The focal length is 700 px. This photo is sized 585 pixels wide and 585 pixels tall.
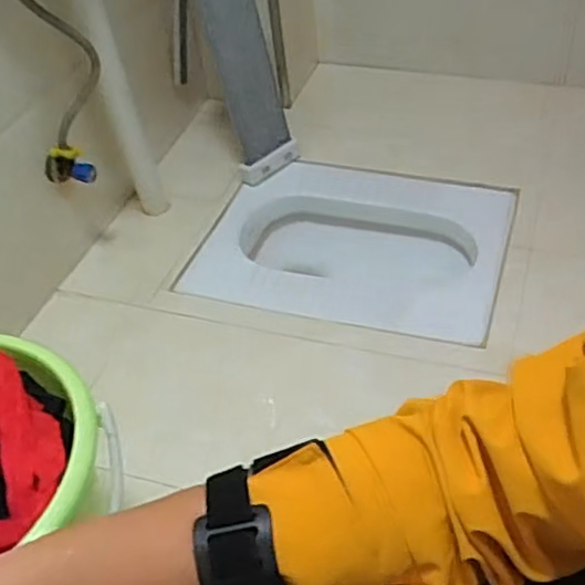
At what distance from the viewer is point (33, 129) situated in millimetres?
1109

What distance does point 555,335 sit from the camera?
3.423 feet

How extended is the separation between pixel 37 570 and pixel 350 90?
1389mm

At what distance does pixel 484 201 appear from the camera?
1.273 meters

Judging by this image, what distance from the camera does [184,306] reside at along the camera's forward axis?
115.3 centimetres

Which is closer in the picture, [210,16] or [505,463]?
[505,463]

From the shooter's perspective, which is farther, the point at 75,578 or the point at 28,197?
the point at 28,197

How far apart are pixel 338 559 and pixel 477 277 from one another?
931 millimetres

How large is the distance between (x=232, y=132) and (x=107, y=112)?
0.247 metres

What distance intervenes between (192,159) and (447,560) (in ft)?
3.744

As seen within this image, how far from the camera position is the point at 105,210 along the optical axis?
4.154ft

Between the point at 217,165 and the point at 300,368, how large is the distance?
1.649 ft

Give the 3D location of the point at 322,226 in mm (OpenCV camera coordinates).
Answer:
(62, -126, 1371)

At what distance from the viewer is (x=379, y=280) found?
119.8 centimetres

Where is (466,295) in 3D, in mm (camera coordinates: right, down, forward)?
(293, 7, 1155)

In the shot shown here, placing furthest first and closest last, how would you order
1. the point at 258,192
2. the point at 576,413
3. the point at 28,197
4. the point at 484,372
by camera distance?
1. the point at 258,192
2. the point at 28,197
3. the point at 484,372
4. the point at 576,413

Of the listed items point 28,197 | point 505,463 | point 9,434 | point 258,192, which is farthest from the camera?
point 258,192

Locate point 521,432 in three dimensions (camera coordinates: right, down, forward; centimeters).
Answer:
(10.1, 6.2, 29.7)

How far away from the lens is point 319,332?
43.18 inches

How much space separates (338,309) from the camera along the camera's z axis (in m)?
1.156

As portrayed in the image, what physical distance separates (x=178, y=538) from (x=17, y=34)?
2.884 ft

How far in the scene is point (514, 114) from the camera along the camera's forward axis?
55.28 inches

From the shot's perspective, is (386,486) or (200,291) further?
(200,291)
